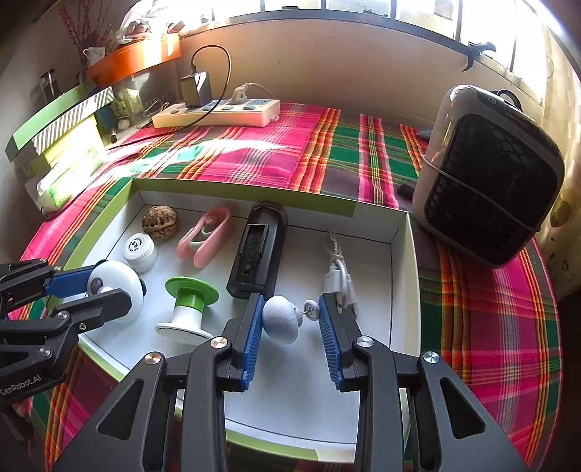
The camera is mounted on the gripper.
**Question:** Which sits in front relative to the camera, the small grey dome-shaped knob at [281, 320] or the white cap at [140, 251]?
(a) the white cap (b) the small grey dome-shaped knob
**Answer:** (b) the small grey dome-shaped knob

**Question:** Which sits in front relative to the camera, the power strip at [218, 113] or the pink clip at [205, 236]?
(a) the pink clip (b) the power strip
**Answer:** (a) the pink clip

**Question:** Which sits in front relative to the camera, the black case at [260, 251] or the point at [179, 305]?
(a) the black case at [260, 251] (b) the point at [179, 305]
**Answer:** (b) the point at [179, 305]

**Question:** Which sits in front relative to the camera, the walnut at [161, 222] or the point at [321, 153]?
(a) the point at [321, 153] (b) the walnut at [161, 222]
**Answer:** (b) the walnut at [161, 222]

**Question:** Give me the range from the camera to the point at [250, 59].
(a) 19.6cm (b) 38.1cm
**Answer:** (b) 38.1cm

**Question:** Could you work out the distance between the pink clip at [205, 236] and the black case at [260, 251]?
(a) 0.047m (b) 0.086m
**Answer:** (a) 0.047m

